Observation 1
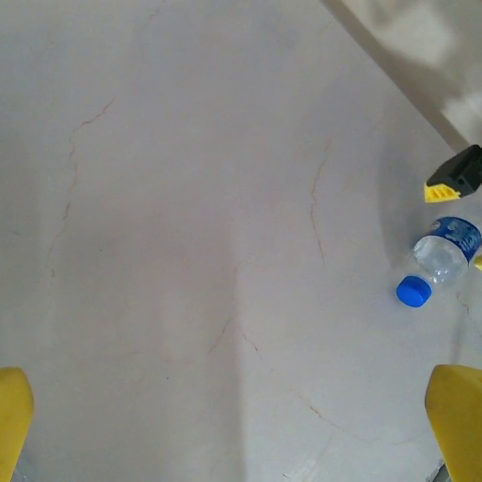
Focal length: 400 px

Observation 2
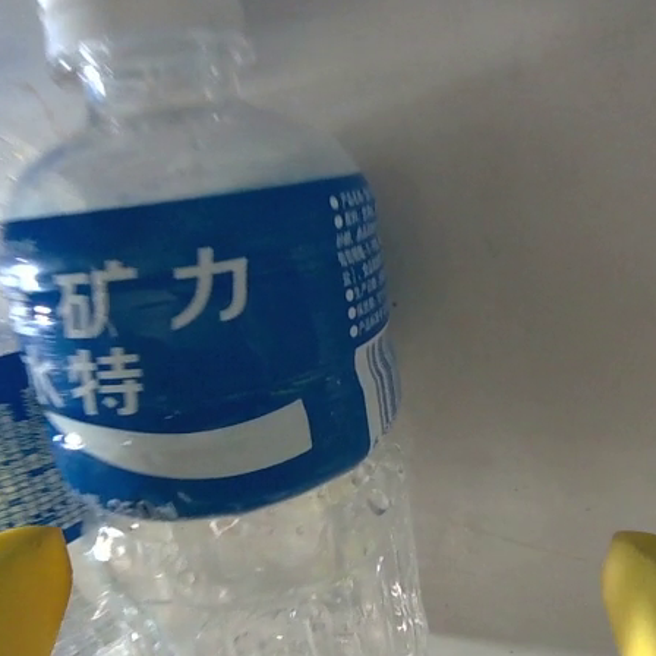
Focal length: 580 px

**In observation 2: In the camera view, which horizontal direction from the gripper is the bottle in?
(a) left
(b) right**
a

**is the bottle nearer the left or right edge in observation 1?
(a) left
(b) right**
b

